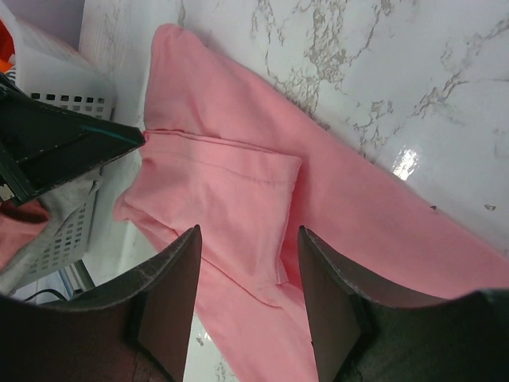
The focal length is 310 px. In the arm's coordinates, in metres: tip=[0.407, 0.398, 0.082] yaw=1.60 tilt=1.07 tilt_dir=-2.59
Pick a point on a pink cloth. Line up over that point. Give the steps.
Pink cloth: at (228, 143)
Spot straight below the gripper: (310, 225)
Gap right in the image: about -0.058 m
Gap up in the image: about 0.055 m
Image right, in the arm's axes = (cos(yaw), sin(yaw)) = (cos(1.60), sin(1.60)) = (-0.029, 1.000)
Image up, in the arm's axes = (-sin(yaw), cos(yaw)) = (-1.000, -0.029)
Move = gap right * image right + gap up * image up = -0.058 * (-0.029, 1.000) + 0.055 * (-1.000, -0.029) = (-0.053, -0.060) m
Target = tip + move = (0.407, 0.398) + (-0.053, -0.060) = (0.354, 0.338) m
Length of the move = sqrt((-0.053)^2 + (-0.060)^2) = 0.080 m
Lined up to begin with (within 0.02 m)? 0.080 >= 0.02, so no
